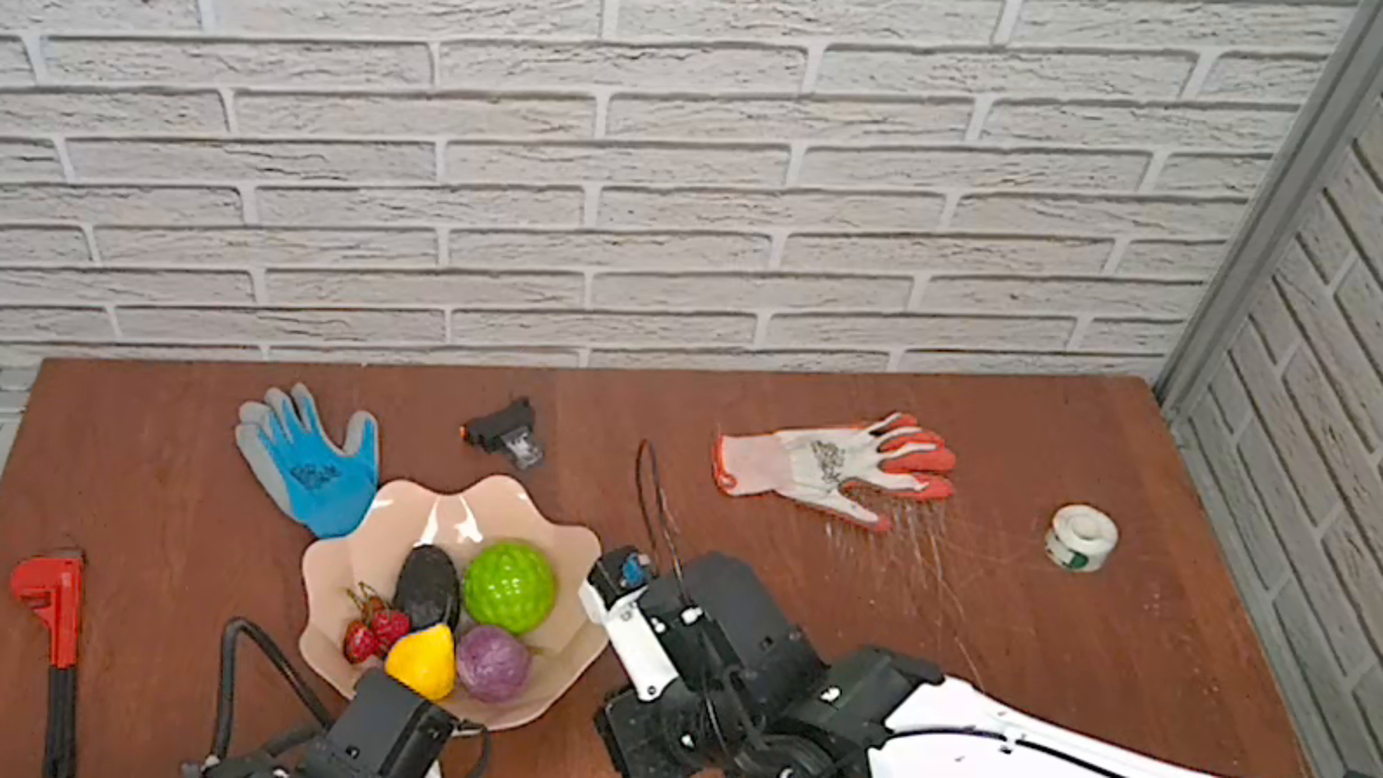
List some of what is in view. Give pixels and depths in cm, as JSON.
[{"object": "green bumpy fake fruit", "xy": [510, 587], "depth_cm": 99.4}, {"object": "black small relay part", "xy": [512, 430], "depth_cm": 118.7}, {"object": "blue work glove", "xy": [324, 488], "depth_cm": 114.4}, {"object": "white tape roll", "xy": [1082, 536], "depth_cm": 110.5}, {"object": "white red work glove", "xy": [839, 469], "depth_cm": 117.7}]
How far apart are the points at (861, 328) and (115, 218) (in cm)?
71.6
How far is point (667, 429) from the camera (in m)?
1.22
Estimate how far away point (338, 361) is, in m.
1.26
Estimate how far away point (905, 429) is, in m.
1.20
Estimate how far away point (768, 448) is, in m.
1.20
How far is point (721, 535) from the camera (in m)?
1.14
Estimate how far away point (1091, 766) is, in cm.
54.2
